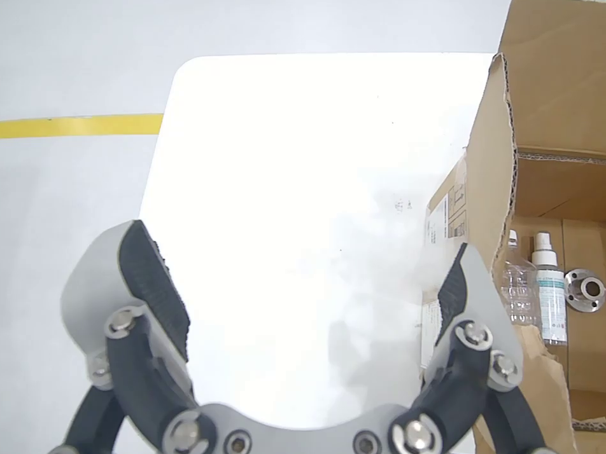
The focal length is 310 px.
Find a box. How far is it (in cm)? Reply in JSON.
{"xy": [596, 96], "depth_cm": 24.2}
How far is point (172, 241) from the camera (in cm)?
46.3
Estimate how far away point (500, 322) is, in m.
0.090
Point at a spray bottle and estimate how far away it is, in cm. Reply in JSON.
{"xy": [549, 290], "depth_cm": 35.5}
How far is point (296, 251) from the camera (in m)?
0.440
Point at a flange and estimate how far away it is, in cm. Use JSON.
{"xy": [587, 291], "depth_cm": 37.3}
